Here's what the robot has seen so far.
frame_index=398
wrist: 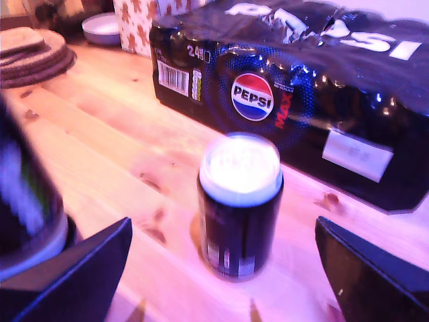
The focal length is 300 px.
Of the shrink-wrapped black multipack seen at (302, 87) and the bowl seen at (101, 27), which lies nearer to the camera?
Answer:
The shrink-wrapped black multipack
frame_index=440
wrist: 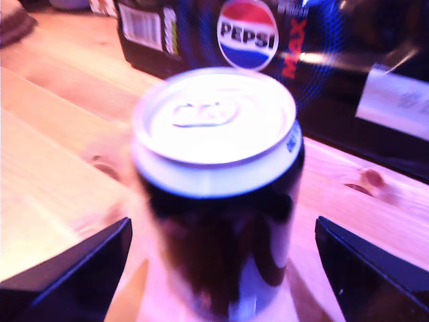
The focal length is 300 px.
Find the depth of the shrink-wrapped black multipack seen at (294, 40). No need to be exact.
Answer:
Approximately 22 centimetres
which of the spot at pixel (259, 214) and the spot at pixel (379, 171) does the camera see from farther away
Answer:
The spot at pixel (379, 171)
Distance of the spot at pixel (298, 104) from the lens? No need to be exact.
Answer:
Approximately 25 centimetres
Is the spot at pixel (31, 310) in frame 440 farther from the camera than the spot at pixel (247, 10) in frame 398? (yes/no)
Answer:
No
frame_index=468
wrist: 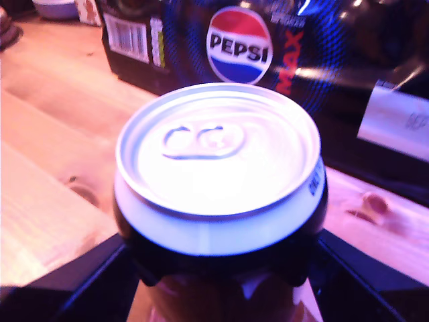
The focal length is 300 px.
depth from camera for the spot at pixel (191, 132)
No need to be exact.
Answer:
Approximately 8 centimetres
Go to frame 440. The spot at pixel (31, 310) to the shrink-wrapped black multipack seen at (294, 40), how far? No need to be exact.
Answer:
Approximately 22 centimetres
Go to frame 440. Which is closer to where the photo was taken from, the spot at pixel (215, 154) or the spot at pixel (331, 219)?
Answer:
The spot at pixel (215, 154)
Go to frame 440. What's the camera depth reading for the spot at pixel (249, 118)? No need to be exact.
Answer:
Approximately 10 centimetres
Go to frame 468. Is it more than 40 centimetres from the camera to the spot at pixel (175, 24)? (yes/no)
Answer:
No
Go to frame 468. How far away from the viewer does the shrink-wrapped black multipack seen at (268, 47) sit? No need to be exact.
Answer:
Approximately 21 centimetres
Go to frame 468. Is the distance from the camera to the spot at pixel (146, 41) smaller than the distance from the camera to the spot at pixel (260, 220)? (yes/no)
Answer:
No
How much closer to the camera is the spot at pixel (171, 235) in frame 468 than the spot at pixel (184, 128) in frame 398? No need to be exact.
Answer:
37 centimetres
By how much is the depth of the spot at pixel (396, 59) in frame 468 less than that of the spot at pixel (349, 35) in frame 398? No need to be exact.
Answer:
22 centimetres
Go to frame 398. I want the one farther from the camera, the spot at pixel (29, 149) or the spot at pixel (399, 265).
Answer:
The spot at pixel (29, 149)
